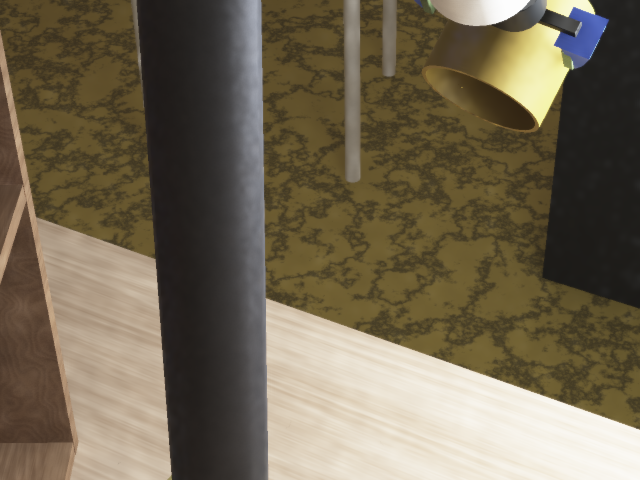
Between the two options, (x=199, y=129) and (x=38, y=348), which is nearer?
(x=199, y=129)

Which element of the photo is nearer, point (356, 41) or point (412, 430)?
point (412, 430)

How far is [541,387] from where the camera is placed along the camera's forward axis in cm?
203.0

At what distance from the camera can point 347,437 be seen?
1.079 meters

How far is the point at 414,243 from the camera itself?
2313 mm

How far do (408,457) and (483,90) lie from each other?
0.309 metres

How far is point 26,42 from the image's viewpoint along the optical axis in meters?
2.888

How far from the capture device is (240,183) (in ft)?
1.947

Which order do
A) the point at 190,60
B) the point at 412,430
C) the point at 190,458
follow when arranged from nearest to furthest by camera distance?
the point at 190,60
the point at 190,458
the point at 412,430

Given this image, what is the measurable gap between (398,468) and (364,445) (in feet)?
0.119

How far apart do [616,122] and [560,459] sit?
1.024 m

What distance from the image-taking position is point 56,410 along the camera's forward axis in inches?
40.91

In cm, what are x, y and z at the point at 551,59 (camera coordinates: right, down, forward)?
(14.9, -11.7, 86.1)

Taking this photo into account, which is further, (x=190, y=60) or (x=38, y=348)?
(x=38, y=348)

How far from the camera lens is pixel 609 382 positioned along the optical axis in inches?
80.15

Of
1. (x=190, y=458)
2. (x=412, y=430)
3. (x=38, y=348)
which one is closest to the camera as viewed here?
(x=190, y=458)

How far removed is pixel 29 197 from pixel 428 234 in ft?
4.803

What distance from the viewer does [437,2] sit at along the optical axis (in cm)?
77.9

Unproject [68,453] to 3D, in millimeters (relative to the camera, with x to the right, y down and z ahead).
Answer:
(-198, 168, 1052)

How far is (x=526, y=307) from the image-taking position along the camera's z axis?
7.137ft

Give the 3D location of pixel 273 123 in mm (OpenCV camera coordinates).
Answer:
(-91, -229, 2619)

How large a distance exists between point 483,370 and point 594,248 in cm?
27.7

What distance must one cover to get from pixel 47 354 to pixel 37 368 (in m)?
0.017
